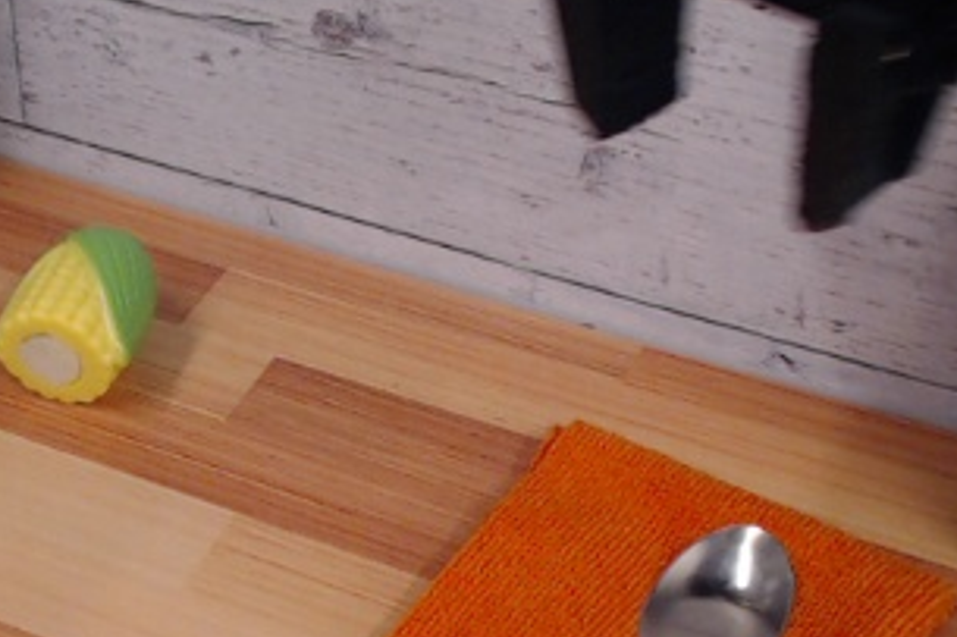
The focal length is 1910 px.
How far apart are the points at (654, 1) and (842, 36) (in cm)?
6.4
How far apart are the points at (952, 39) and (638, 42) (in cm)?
7.9
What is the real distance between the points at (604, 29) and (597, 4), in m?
0.007
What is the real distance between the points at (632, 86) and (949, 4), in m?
0.082
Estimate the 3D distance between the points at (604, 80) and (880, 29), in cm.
7.4
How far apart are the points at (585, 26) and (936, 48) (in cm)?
7.5
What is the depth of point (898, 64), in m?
0.335
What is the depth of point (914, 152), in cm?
36.6
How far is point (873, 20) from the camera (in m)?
0.327
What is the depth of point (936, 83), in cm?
35.4
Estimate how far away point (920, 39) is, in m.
0.333
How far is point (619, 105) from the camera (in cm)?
39.9
